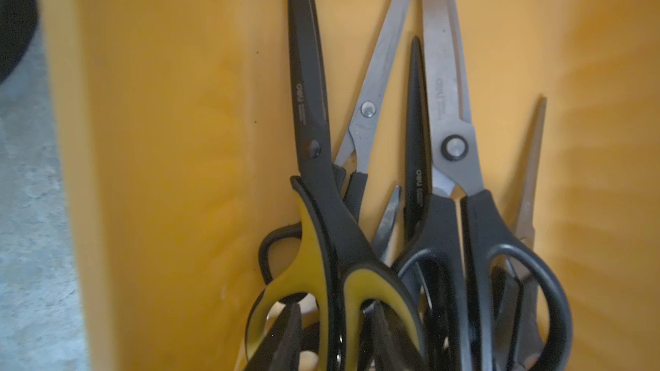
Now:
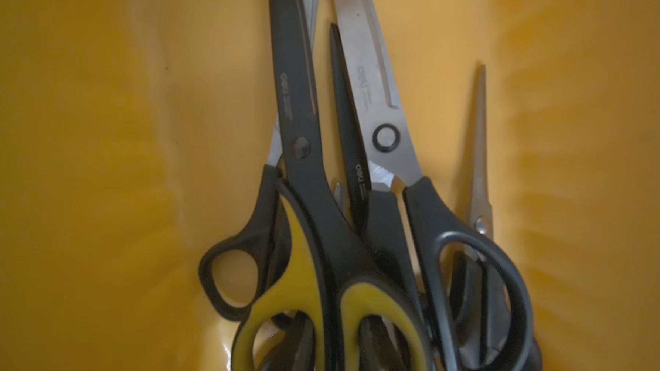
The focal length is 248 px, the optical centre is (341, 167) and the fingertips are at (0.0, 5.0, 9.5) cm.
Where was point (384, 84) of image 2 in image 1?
[458, 98]
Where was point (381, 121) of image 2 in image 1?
[452, 131]
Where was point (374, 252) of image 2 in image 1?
[428, 253]
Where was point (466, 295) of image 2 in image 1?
[501, 308]
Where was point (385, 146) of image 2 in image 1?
[452, 155]
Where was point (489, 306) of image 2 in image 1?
[520, 323]
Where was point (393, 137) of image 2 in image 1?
[462, 147]
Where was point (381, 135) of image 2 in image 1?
[450, 144]
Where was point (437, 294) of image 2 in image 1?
[483, 300]
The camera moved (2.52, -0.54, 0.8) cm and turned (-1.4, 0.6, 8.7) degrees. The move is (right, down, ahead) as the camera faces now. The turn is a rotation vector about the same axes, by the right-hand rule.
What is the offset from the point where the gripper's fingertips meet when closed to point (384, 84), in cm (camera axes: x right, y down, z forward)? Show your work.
In image 1: (458, 98)
Lens distortion: small
Without the rotation = (458, 98) rotated by (1.4, -0.6, -8.7) degrees = (444, 75)
Shift in x = 444 − 384 = 60 px
Pixels from centre = 444 − 341 = 103 px
Depth = (focal length × move right − pixels from centre × move ahead) / shift = (248 × 2.52 − 103 × 0.8) / 60 = (624.96 − 82.4) / 60 = 542.56 / 60 = 9.0 cm
Right of the camera ≈ 1.5 cm
Down from the camera ≈ -2.8 cm
Offset = (right, down, depth) − fingertips = (1.5, -2.8, 9.0) − (0.0, 5.0, 9.5) = (1.5, -7.8, -0.5) cm
Between the fingers? no
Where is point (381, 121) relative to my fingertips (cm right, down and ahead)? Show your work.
In image 1: (452, 131)
Lens distortion: small
Without the rotation = (452, 131) rotated by (1.4, -0.6, -8.7) degrees = (442, 109)
Shift in x = 442 − 381 = 61 px
Pixels from centre = 442 − 341 = 101 px
Depth = (focal length × move right − pixels from centre × move ahead) / shift = (248 × 2.52 − 101 × 0.8) / 61 = (624.96 − 80.8) / 61 = 544.16 / 61 = 8.9 cm
Right of the camera ≈ 1.4 cm
Down from the camera ≈ -1.5 cm
Offset = (right, down, depth) − fingertips = (1.4, -1.5, 8.9) − (0.0, 5.0, 9.5) = (1.4, -6.5, -0.6) cm
Between the fingers? no
